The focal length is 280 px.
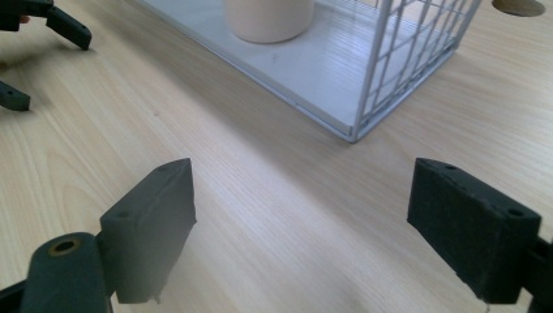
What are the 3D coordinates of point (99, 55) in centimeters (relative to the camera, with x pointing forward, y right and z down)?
(29.3, -18.3, -10.5)

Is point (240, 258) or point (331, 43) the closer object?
point (240, 258)

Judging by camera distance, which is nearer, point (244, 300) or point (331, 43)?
point (244, 300)

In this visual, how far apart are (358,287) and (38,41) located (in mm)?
404

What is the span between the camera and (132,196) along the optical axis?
7.3cm

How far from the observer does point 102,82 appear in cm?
26.5

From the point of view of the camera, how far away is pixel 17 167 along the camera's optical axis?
20.7 cm

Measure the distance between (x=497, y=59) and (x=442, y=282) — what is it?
22.0 cm

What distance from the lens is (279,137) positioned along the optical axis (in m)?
0.210

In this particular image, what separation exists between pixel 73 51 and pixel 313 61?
0.257 m

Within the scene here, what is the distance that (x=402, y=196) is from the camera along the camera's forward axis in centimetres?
17.6

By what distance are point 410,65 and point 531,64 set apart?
11.4cm

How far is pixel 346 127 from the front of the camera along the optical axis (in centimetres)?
19.4

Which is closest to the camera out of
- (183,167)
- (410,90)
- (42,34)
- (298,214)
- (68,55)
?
(183,167)

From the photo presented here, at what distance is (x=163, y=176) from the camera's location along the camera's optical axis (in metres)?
0.084

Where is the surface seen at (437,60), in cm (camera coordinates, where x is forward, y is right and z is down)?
(24.6, 14.1, -8.3)

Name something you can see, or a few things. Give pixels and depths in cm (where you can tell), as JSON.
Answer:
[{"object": "white wire basket", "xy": [384, 85]}, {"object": "beige cup", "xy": [270, 17], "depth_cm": 23.6}]

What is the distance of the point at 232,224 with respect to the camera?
0.170 m
